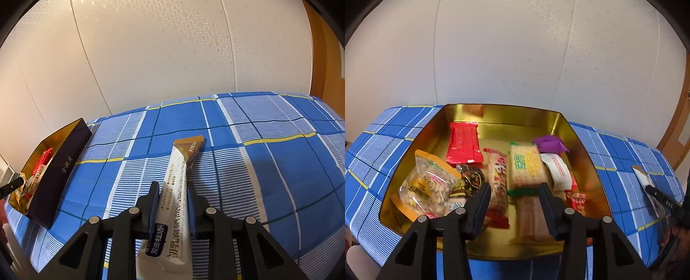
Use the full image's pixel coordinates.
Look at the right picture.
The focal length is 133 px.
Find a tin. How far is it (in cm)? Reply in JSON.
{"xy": [500, 112], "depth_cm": 29.2}
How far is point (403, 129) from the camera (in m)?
0.26
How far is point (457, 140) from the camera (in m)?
0.22
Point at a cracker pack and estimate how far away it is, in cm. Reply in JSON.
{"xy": [527, 167], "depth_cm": 19.3}
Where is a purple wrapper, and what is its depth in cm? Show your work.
Position in the image: (550, 143)
Endpoints: (533, 143), (564, 145)
Span in the image = √((564 − 533)² + (145 − 143)²) = 31 px
Physical span ≈ 5.9 cm
Depth = focal length × physical span ÷ span in the image = 133 × 5.9 ÷ 31 = 25.3 cm
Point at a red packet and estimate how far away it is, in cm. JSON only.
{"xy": [463, 142], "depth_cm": 22.1}
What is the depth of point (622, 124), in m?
0.40
